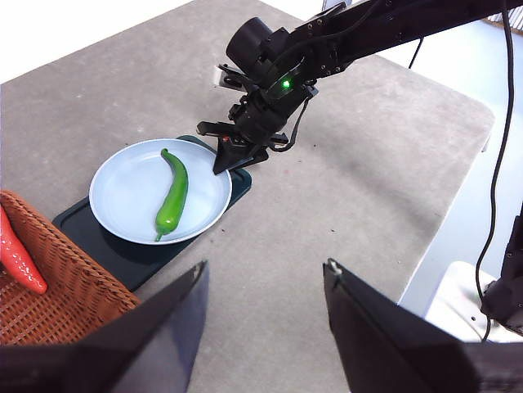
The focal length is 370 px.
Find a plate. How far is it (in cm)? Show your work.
Position in the image: (131, 183)
Edges: (89, 191), (230, 191)
Apparent size = 230 - 89 = 141 px
Real size ~ 20.1 cm
Depth = focal length * real size / apparent size = 370 * 20.1 / 141 = 52.7 cm
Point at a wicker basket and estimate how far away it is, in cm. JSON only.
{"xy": [84, 298], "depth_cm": 43.6}
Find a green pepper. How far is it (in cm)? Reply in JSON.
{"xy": [169, 213], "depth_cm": 52.0}
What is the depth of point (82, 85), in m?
0.714
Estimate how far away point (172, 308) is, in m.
0.094
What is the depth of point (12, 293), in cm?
44.7
